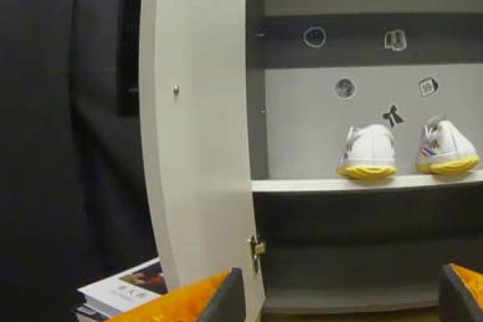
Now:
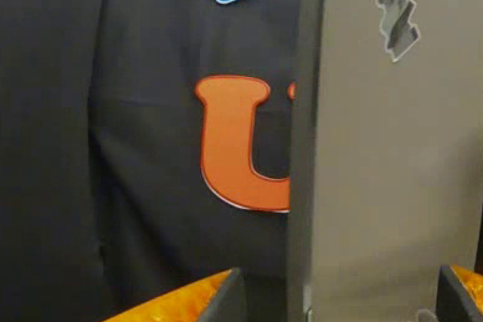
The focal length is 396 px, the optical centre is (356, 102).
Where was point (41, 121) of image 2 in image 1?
[33, 92]
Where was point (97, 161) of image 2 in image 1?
[77, 125]
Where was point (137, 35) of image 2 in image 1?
[104, 20]
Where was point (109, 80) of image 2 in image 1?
[84, 58]
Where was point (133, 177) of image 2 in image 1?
[107, 135]
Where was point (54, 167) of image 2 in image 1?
[44, 130]
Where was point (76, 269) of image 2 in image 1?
[64, 218]
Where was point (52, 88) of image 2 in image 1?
[40, 66]
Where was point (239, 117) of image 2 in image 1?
hidden
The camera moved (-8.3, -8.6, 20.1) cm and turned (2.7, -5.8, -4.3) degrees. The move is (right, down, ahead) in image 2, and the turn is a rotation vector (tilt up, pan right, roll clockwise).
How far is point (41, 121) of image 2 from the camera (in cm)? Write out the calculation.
Same point in image 1: (33, 92)
Lens distortion: too large to triangulate
Estimated depth ≈ 58.5 cm
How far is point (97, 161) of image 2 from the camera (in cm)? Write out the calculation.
Same point in image 1: (77, 125)
Lens distortion: too large to triangulate
Estimated depth ≈ 72.2 cm
